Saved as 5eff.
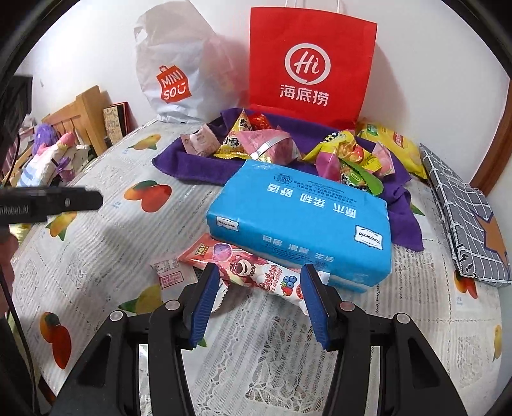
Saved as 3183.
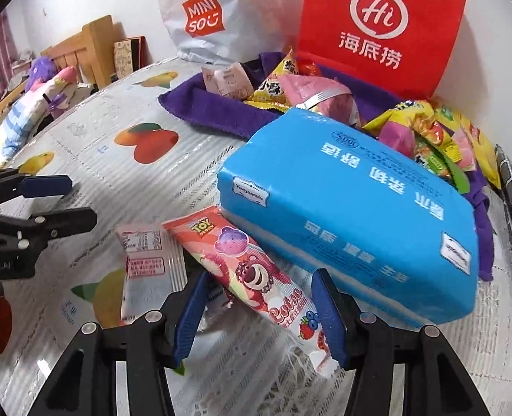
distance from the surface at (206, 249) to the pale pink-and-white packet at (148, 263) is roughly 32 mm
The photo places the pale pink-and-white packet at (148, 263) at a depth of 107 mm.
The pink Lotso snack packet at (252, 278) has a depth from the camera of 107 mm.
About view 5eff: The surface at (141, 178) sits 263 mm from the camera.
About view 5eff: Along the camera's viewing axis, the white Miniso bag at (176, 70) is 295 mm out.
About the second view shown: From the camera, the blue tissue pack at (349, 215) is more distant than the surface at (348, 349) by 32 mm.
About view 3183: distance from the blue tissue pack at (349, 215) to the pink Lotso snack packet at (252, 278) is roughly 54 mm
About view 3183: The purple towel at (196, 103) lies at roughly 198 mm from the camera.
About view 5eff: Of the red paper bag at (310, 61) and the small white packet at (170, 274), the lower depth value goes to the small white packet.
